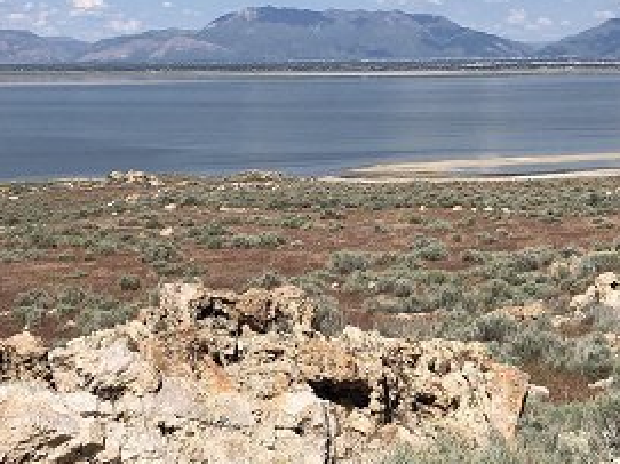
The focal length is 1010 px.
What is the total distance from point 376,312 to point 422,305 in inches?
41.9

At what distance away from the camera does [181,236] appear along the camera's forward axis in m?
38.7

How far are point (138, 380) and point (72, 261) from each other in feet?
90.4

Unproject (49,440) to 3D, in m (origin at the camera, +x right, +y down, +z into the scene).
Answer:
(-1.63, 1.31, 6.43)

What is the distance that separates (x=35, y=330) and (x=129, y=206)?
29.6 m

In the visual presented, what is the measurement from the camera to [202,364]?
7855mm

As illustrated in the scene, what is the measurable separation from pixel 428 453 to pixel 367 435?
751 mm

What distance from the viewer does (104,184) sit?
70.3m

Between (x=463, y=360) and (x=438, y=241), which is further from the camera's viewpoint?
(x=438, y=241)

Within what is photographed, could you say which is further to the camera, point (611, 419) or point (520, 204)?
point (520, 204)

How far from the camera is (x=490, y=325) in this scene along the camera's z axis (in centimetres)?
1798

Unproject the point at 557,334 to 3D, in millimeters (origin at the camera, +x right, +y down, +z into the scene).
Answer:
(4302, 1798, 17358)

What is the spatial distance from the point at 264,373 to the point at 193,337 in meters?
0.77

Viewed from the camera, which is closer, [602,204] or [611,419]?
[611,419]

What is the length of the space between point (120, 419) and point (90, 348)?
106 cm

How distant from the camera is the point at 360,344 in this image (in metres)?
10.1

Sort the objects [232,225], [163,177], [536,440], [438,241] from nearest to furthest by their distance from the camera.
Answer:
[536,440], [438,241], [232,225], [163,177]

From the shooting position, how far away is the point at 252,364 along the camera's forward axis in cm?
847

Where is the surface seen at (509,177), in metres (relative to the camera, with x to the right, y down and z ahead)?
(15.01, -4.10, 75.68)

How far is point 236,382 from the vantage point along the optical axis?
7.88 metres

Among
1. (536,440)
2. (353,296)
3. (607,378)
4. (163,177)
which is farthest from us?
(163,177)

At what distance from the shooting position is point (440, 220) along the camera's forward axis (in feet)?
136

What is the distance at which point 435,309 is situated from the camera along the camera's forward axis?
896 inches
